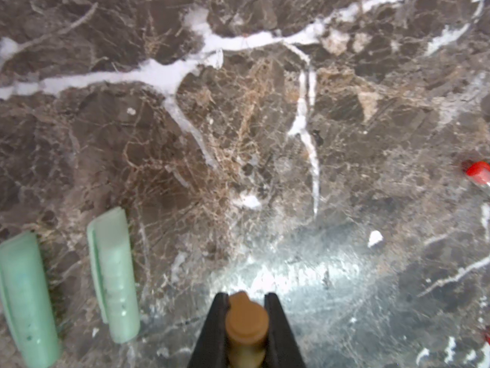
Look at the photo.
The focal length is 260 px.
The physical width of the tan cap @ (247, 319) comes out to 12 mm.
